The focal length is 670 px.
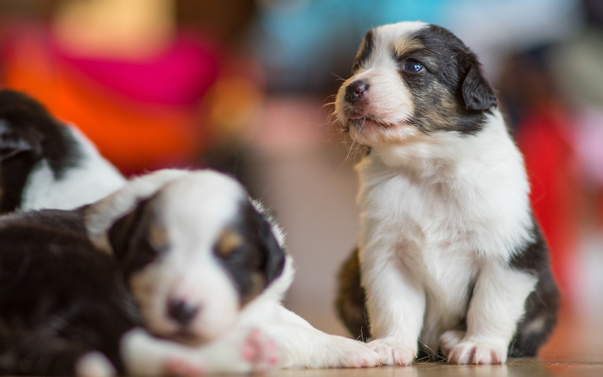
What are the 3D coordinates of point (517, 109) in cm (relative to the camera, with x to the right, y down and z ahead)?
(206, -76, 638)

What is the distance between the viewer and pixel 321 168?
7426 mm

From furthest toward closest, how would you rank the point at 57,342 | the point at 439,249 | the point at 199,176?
the point at 439,249 → the point at 199,176 → the point at 57,342

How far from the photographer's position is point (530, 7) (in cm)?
660

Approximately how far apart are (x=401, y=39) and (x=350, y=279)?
3.31ft

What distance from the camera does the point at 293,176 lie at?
7438 mm

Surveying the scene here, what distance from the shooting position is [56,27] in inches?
284

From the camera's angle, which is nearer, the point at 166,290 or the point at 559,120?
the point at 166,290

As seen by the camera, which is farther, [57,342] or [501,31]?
[501,31]

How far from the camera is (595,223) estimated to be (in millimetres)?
7199

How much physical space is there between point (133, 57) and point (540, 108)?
396 cm

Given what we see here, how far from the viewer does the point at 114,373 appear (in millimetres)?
1505

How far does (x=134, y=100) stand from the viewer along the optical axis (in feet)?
20.5

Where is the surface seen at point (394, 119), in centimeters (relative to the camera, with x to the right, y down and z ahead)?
(34, -25, 246)

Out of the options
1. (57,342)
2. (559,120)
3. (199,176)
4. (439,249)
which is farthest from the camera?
(559,120)

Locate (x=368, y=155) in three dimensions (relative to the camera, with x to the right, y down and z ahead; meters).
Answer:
(0.27, -0.13, 2.75)

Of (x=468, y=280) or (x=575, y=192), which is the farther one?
(x=575, y=192)

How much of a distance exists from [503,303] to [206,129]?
5.09 m

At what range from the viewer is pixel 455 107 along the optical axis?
259 centimetres

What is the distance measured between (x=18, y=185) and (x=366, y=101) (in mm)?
1397

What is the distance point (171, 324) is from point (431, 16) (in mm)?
5436

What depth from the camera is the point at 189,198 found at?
167 centimetres

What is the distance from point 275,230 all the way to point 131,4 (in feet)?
21.5
